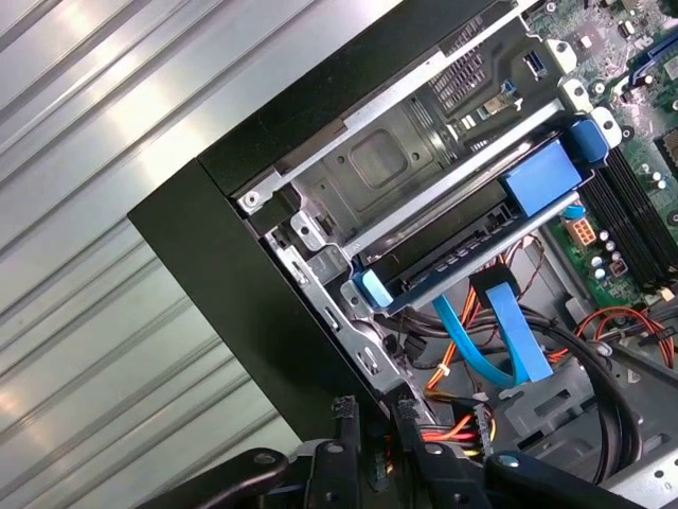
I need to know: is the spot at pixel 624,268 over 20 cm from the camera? Yes
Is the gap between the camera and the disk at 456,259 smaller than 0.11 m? No
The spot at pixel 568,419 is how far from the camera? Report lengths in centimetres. 34.7 cm
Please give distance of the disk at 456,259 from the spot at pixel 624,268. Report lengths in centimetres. 21.6 cm
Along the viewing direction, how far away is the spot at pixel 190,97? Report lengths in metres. 0.328 m
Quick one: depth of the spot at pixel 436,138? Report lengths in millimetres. 326 mm
